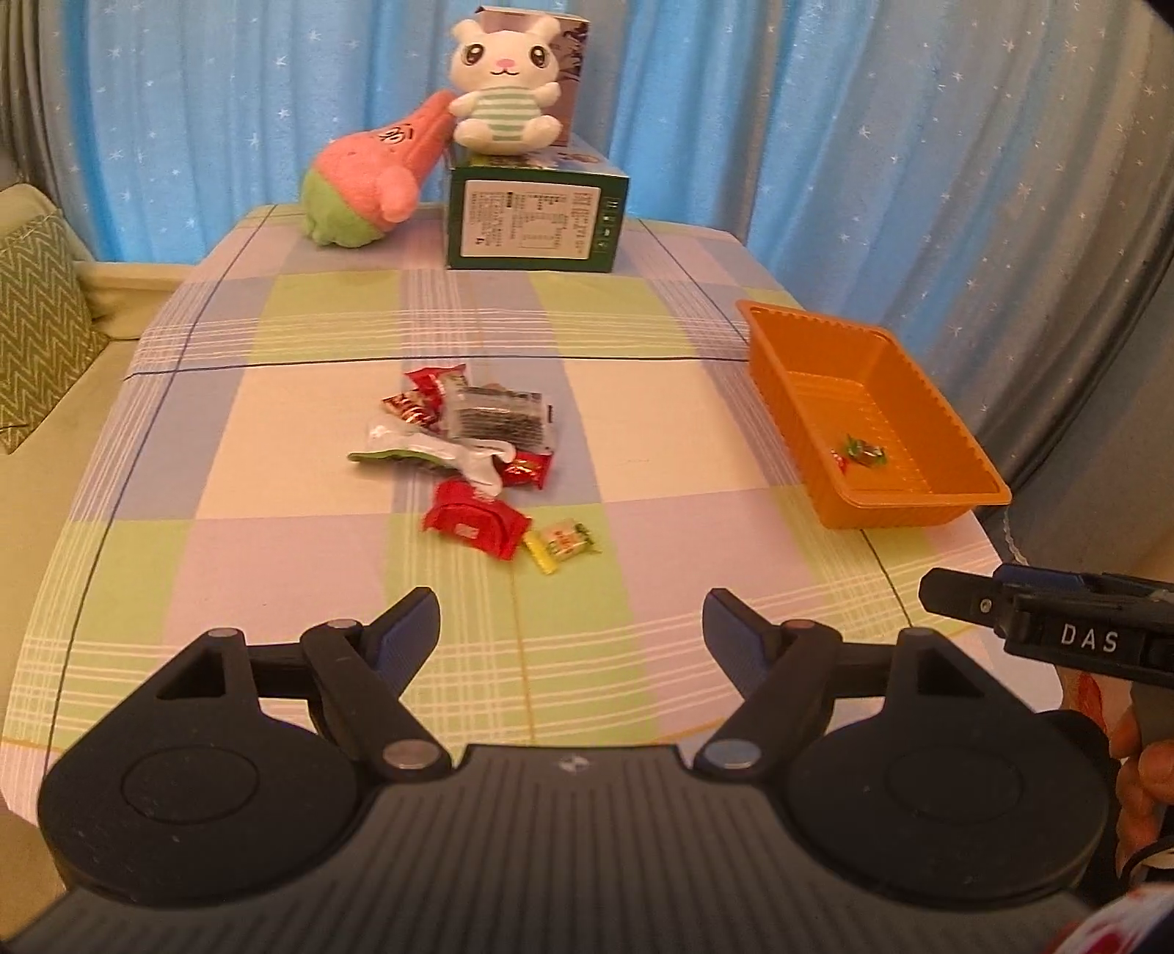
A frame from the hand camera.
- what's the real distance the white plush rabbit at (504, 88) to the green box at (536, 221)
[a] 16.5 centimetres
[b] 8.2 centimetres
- a
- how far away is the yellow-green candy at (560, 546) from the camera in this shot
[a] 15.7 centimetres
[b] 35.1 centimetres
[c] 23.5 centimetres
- b
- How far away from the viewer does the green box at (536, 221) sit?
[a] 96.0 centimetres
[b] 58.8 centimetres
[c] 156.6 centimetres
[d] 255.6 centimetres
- b
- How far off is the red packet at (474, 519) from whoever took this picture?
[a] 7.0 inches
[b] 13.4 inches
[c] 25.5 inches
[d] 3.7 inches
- b
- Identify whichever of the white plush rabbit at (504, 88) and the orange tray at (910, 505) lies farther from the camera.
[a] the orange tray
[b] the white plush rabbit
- b
